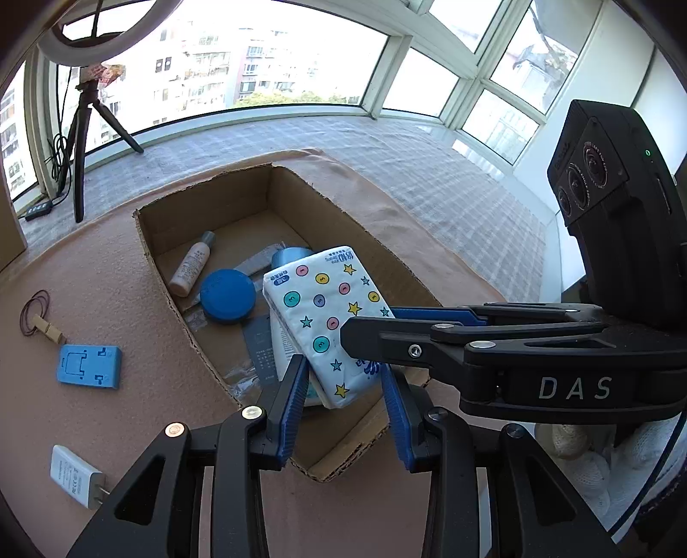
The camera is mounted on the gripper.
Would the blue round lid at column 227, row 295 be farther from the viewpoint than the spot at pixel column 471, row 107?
no

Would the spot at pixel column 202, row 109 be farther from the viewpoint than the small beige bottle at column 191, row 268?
yes

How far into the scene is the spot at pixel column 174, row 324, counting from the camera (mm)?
Maybe 194 millimetres.

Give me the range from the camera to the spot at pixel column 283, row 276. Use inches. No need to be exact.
Looks like 5 inches.

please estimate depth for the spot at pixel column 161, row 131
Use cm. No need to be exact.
Looks like 35 centimetres.

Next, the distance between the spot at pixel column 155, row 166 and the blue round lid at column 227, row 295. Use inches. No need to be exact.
Straight line: 12 inches.

